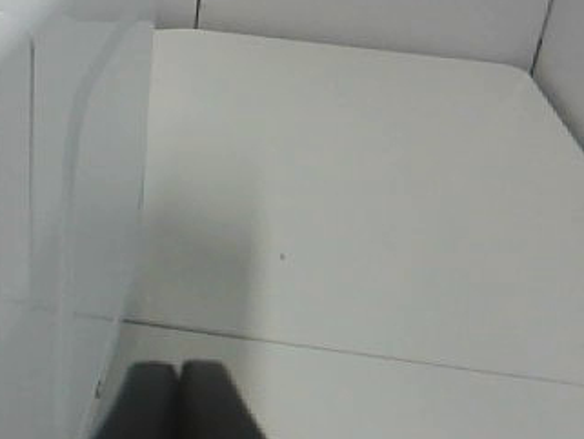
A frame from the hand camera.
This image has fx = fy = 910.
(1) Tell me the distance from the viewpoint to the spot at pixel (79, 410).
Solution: 0.394 m
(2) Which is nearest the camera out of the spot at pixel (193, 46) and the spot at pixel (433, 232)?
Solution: the spot at pixel (433, 232)
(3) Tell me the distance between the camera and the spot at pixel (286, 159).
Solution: 0.726 m
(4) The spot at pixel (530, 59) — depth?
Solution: 0.917 m
